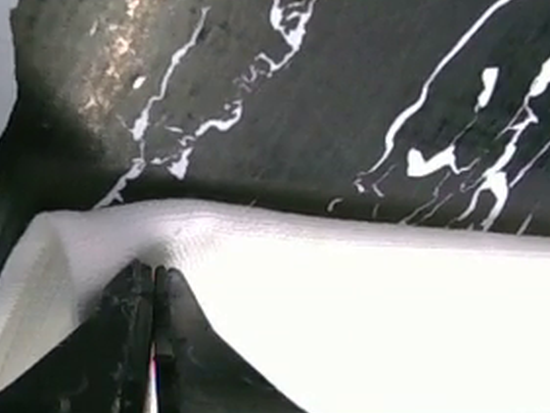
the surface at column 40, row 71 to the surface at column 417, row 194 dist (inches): 4
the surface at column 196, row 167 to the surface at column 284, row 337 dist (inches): 3
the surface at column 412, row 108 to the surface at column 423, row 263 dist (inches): 2
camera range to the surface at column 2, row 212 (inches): 5
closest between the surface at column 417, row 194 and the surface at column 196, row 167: surface at column 196, row 167
